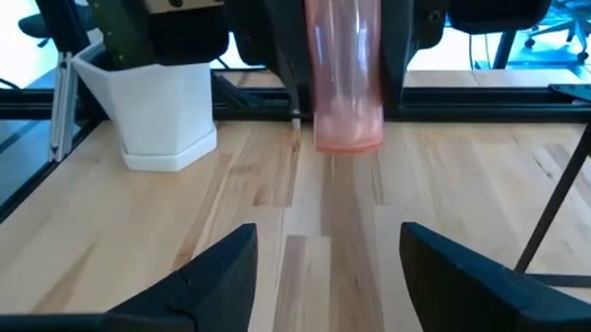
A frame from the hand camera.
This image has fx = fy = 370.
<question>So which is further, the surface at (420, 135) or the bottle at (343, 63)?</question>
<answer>surface at (420, 135)</answer>
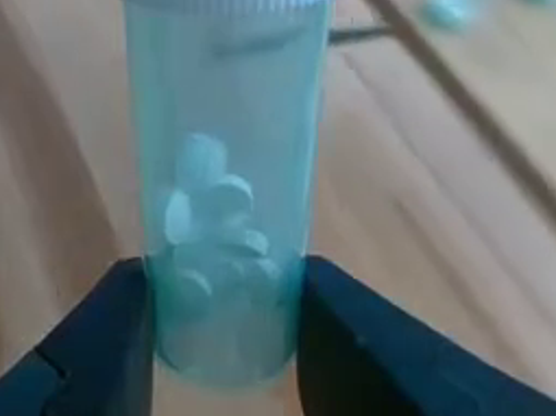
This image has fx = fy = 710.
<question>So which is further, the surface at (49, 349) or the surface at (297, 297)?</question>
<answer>surface at (297, 297)</answer>
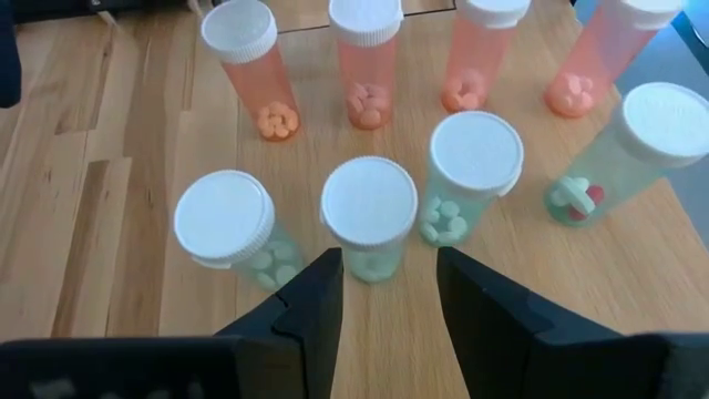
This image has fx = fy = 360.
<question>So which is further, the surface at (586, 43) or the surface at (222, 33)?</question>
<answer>surface at (586, 43)</answer>
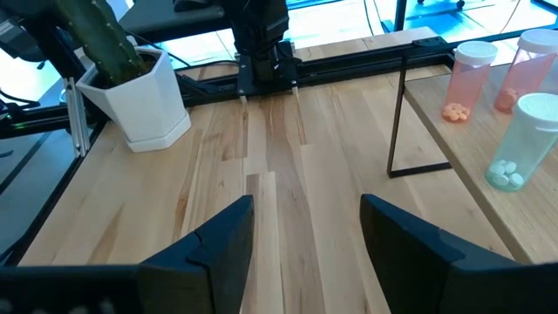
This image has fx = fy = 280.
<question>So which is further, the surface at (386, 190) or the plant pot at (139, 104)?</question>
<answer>plant pot at (139, 104)</answer>
